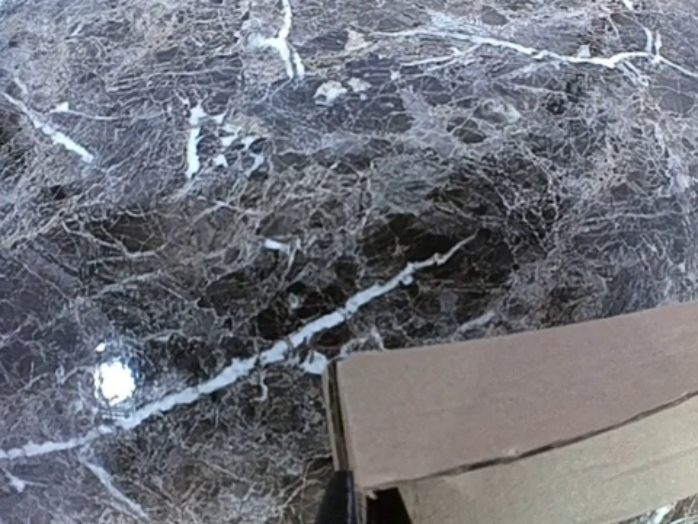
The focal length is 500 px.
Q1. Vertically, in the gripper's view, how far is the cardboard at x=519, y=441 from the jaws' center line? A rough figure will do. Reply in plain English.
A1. The TCP, moving up or down in the tool frame to center on the cardboard at x=519, y=441, needs to go 14 millimeters up.

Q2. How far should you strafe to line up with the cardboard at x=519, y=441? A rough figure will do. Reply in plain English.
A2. The lateral shift required before the jaws line up with the cardboard at x=519, y=441 is 29 millimeters to the right.

